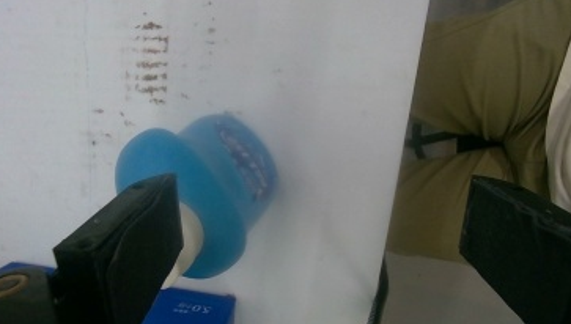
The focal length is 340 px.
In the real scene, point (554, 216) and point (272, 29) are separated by 27.4 centimeters, point to point.
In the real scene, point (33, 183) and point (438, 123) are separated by 49.1 centimeters, point to point.
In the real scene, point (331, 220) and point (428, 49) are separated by 25.5 centimeters, point to point.
